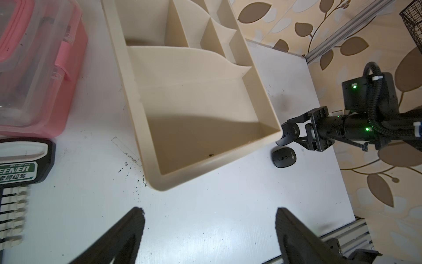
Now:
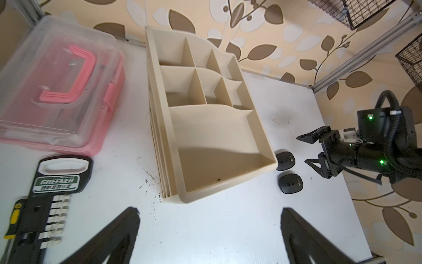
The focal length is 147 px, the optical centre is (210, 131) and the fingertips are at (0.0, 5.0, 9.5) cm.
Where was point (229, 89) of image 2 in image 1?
[221, 40]
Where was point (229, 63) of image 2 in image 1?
[218, 7]
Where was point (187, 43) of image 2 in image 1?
out of view
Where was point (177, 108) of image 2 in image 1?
[142, 49]
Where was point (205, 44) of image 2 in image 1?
out of view
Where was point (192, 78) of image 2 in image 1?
[168, 13]
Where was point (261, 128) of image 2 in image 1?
[262, 90]
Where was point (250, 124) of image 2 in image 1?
[247, 87]
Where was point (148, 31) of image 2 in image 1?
out of view
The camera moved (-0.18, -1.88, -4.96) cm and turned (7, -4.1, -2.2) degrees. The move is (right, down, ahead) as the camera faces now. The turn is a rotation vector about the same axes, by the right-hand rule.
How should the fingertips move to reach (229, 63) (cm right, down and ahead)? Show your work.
Match in image 1: (218, 7)
Lens distortion: small
Without the rotation = (218, 7) rotated by (-7, 4.1, 2.2) degrees = (232, 35)
Shift in y = 35 - 63 = -28 px
Pixels from centre = 35 - 131 = -96 px
Depth = (focal length × move down - pixels from centre × move ahead) / shift = (147 × (-1.88) - (-96) × (-4.96)) / (-28) = (-276.36 - 476.16) / (-28) = -752.52 / (-28) = 26.9 cm
Right of the camera ≈ 3.5 cm
Down from the camera ≈ -11.6 cm
From the fingertips = (right, down, depth) - fingertips = (3.5, -11.6, 26.9) - (0.0, 5.0, 9.5) = (3.5, -16.6, 17.4) cm
Between the fingers? no
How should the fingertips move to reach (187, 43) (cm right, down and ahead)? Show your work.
Match in image 1: out of view, so can't triangulate
Estimated depth ≈ 21.3 cm
Right of the camera ≈ -3.3 cm
Down from the camera ≈ -12.0 cm
From the fingertips = (right, down, depth) - fingertips = (-3.3, -12.0, 21.3) - (0.0, 5.0, 9.5) = (-3.3, -17.0, 11.8) cm
Between the fingers? no
